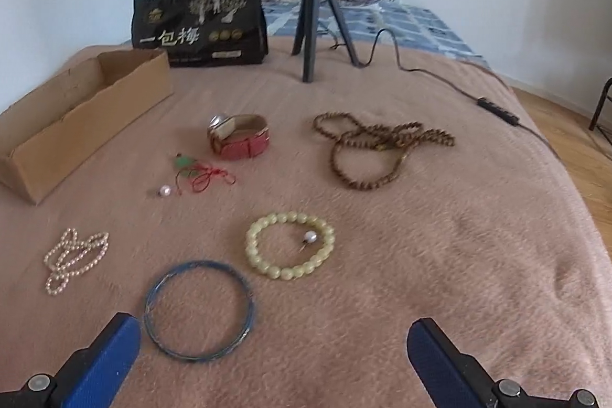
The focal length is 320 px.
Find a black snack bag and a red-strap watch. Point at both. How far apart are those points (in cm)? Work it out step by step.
Black snack bag: pixel (211, 22), depth ≈ 44.7 cm
Red-strap watch: pixel (231, 128), depth ≈ 31.4 cm
Gap across the image ≈ 23.9 cm
Depth gap = 44.7 - 31.4 = 13.3 cm
Total distance = sqrt(gap across the image^2 + depth gap^2) = sqrt(23.9^2 + 13.3^2) = 27.4 cm
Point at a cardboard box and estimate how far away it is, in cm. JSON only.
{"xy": [47, 133], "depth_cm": 24.3}
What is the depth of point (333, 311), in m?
0.18
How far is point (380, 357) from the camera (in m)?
0.16
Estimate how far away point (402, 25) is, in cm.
82.1
